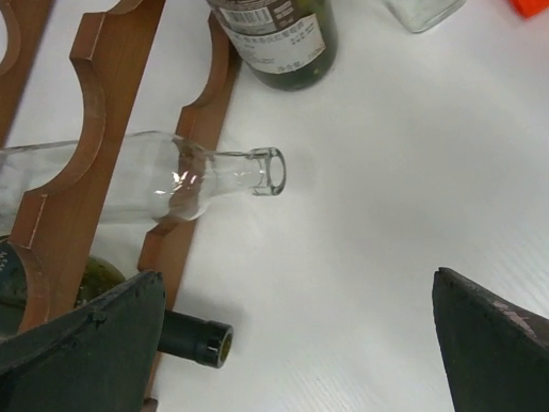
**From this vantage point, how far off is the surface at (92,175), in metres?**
0.244 metres

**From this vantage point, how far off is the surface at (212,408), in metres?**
0.327 metres

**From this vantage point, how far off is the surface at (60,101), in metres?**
0.431 metres

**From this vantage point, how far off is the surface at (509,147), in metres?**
0.313 metres

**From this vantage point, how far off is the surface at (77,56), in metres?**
0.236 metres

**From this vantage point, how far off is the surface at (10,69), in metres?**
0.428 metres

